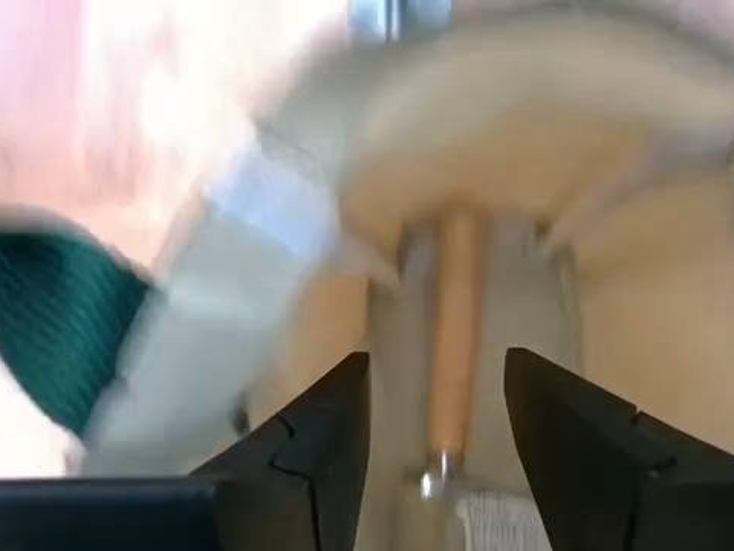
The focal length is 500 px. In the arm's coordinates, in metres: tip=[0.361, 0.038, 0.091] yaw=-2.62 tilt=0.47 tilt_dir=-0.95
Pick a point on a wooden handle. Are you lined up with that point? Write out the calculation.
Wooden handle: pixel (453, 331)
Going straight down, the gripper lands at: (425, 355)
Offset right in the image ≈ 0.011 m
Offset up in the image ≈ 0.010 m
Image right, in the arm's axes = (cos(yaw), sin(yaw)) = (cos(-2.62), sin(-2.62)) = (-0.867, -0.498)
Image up, in the arm's axes = (-sin(yaw), cos(yaw)) = (0.498, -0.867)
Move = offset right · image right + offset up · image up = 0.011 · (-0.867, -0.498) + 0.010 · (0.498, -0.867) = (-0.005, -0.014) m
Goal = tip + move = (0.361, 0.038) + (-0.005, -0.014) = (0.356, 0.024) m
Length of the move = √((-0.005)² + (-0.014)²) = 0.015 m
Lined up (within 0.02 m)? 0.015 < 0.02, so yes
